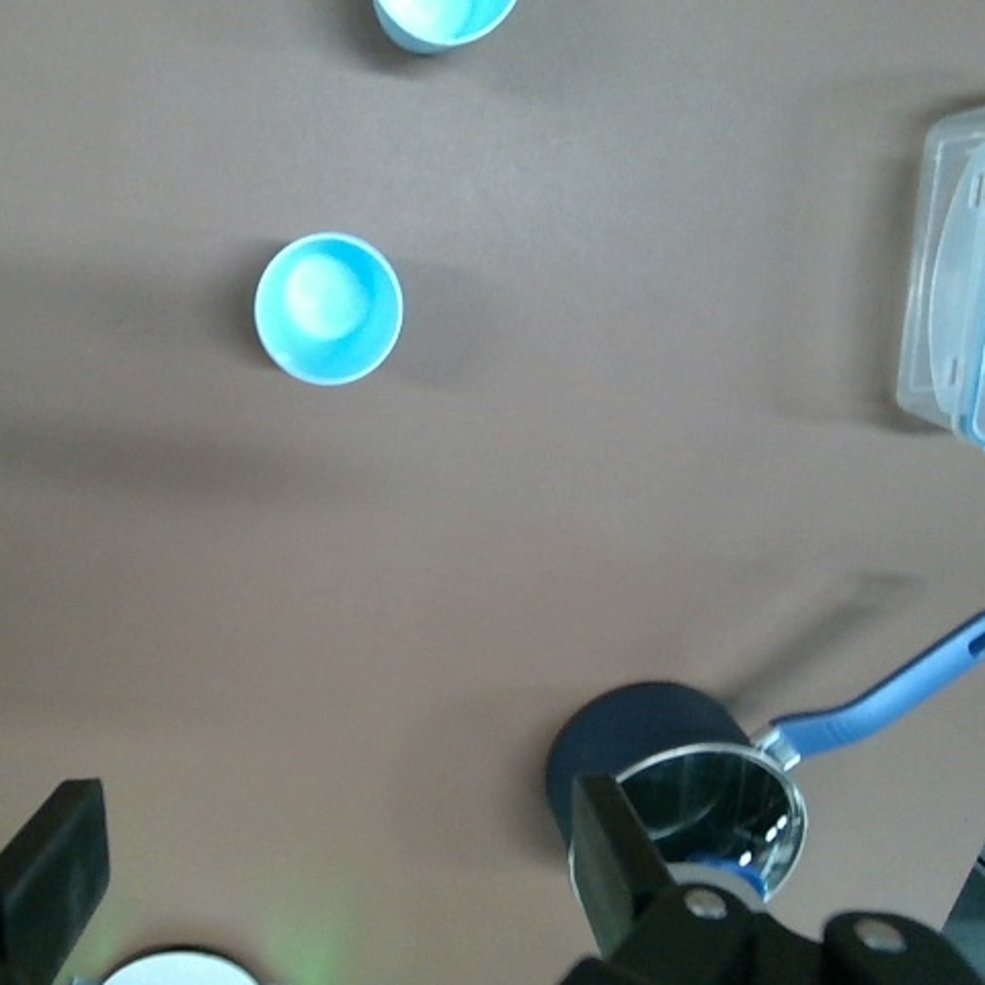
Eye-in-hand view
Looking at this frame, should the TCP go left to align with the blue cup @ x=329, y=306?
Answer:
yes
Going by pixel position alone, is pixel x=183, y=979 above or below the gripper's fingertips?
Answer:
below
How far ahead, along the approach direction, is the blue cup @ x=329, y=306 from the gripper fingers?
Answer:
approximately 0.330 meters
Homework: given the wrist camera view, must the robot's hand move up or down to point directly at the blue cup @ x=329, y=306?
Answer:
up
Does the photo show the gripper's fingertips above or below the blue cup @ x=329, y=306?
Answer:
below
